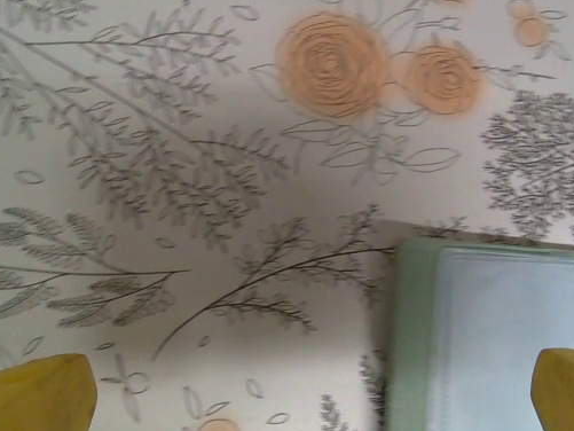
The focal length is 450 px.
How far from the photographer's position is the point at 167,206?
14.7cm

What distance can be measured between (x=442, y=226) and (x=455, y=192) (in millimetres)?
13

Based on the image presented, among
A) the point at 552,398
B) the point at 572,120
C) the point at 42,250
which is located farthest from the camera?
the point at 572,120

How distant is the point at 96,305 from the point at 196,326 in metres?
0.032

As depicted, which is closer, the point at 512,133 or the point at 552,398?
the point at 552,398

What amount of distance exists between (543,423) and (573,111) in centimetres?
12.5

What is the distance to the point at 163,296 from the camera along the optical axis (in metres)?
0.145

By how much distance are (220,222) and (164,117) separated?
0.040 meters

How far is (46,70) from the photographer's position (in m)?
0.148

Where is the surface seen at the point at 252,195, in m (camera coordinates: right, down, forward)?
(-0.011, -0.007, 0.150)

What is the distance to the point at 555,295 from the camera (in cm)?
15.5

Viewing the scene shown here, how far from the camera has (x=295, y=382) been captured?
0.146 metres

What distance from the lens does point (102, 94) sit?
14.9cm

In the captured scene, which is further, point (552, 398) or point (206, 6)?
point (206, 6)

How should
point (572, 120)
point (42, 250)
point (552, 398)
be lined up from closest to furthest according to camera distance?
point (552, 398), point (42, 250), point (572, 120)

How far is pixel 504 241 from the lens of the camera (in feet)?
0.515

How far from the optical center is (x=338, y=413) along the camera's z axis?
14.6 centimetres

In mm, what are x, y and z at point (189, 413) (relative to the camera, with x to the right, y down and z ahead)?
(-30, 62, 142)

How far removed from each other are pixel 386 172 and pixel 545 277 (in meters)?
0.069

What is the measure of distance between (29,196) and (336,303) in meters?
0.104

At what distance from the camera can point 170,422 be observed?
0.141 m

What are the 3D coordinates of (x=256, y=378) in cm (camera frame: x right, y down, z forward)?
(-1.0, 5.2, 14.5)
